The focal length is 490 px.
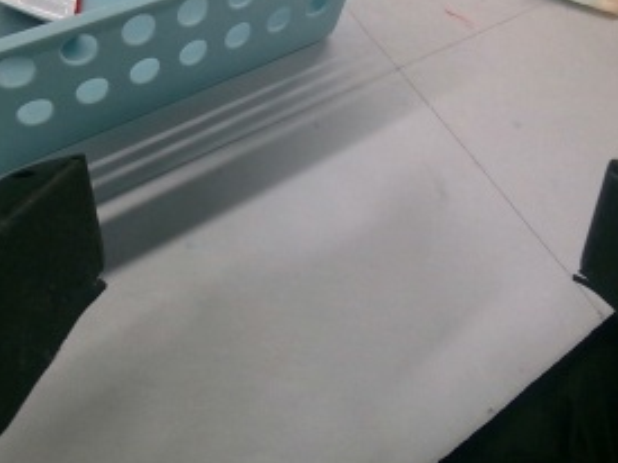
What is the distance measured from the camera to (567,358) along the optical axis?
14.4 cm

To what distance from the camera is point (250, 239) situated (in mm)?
142

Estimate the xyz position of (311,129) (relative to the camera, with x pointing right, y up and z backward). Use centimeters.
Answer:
(0.1, 3.4, -16.1)

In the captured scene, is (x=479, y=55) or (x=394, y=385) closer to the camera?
(x=394, y=385)

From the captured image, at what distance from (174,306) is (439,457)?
0.08 meters

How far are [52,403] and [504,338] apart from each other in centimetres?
12.1

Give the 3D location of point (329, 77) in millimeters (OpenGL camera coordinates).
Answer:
(7, 55, -171)

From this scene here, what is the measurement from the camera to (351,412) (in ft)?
0.42

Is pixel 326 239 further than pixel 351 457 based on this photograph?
Yes

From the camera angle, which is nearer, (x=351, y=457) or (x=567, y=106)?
(x=351, y=457)

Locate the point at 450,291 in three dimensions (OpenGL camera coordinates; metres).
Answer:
(0.042, -0.018, -0.146)

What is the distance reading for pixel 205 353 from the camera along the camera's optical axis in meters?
0.13

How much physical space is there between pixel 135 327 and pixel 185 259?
0.02 meters

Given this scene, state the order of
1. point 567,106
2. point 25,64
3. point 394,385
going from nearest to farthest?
point 25,64 → point 394,385 → point 567,106

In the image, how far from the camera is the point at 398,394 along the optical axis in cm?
13.1

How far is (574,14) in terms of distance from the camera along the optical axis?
0.21m

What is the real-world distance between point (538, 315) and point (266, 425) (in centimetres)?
8.7

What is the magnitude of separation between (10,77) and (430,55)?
0.14 m

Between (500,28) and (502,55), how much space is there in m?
0.01

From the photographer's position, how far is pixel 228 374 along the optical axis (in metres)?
0.13

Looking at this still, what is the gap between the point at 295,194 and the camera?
0.493 feet

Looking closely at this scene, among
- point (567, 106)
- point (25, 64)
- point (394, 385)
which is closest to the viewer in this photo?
point (25, 64)

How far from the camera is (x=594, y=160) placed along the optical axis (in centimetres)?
17.6
